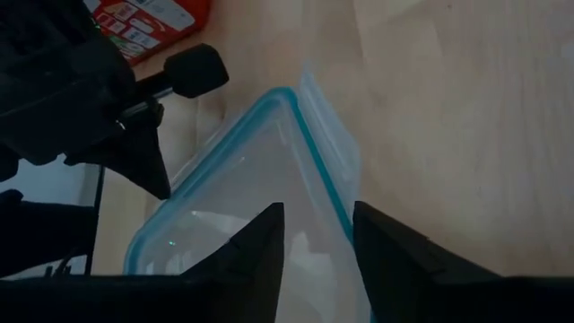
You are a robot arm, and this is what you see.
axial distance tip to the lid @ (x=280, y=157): 4.1 in
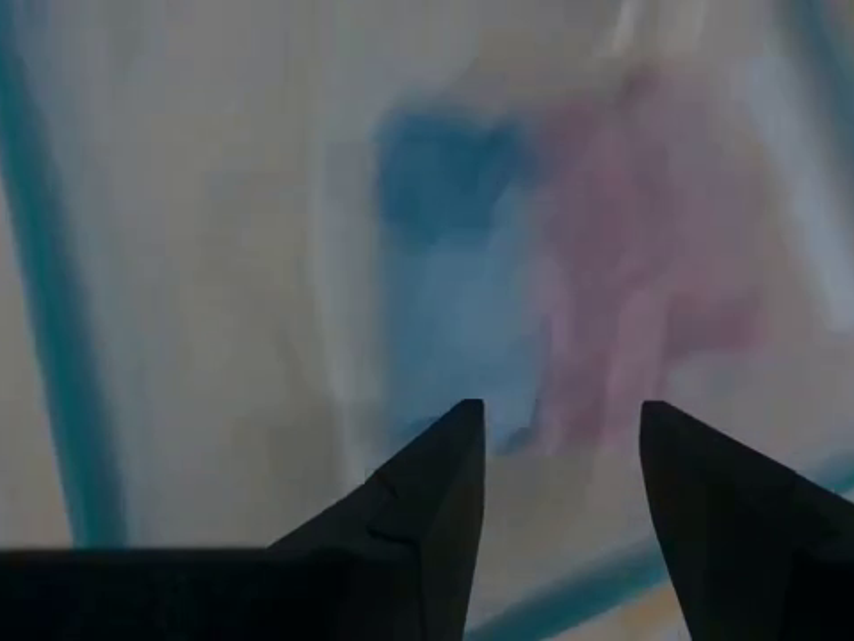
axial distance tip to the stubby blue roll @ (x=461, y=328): 3.6 in
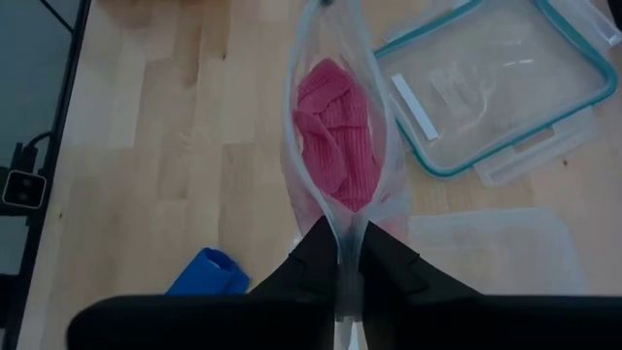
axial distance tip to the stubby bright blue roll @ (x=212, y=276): 6.6 in
